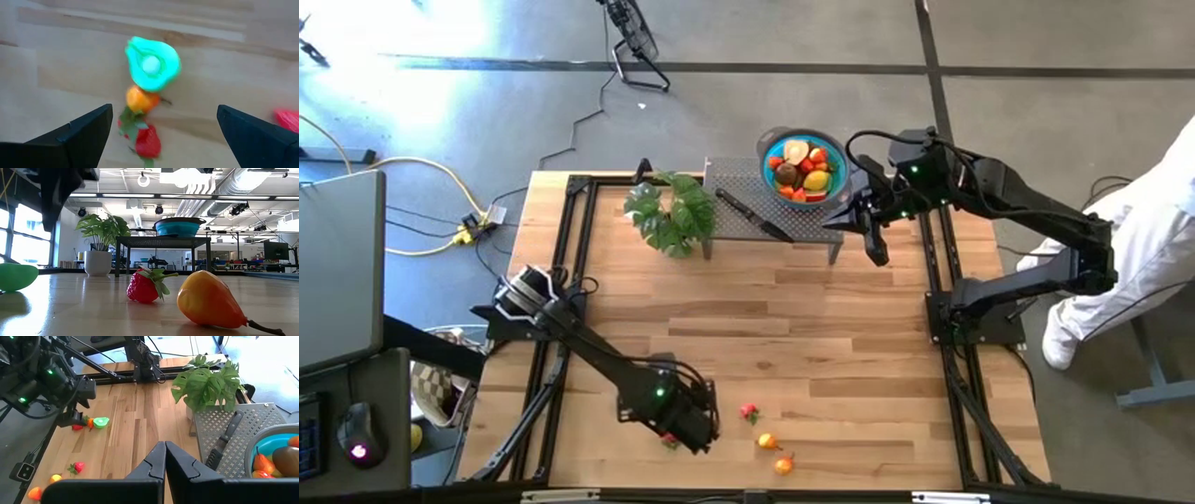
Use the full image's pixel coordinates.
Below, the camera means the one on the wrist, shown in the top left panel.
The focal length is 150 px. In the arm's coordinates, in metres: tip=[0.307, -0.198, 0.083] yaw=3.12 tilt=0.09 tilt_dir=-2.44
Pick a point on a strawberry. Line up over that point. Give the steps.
Strawberry: pixel (146, 139)
Spot straight below the gripper: (158, 92)
Offset right in the image ≈ -0.013 m
Offset up in the image ≈ -0.057 m
Image right, in the arm's axes = (cos(yaw), sin(yaw)) = (cos(3.12), sin(3.12)) = (-1.000, 0.022)
Image up, in the arm's axes = (-sin(yaw), cos(yaw)) = (-0.022, -1.000)
Move = offset right · image right + offset up · image up = -0.013 · (-1.000, 0.022) + (-0.057) · (-0.022, -1.000) = (0.014, 0.057) m
New position = tip + move = (0.307, -0.198) + (0.014, 0.057) = (0.321, -0.141) m
Length of the move = √(0.014² + 0.057²) = 0.059 m
Lined up to begin with (within 0.02 m)? 0.059 ≥ 0.02, so no
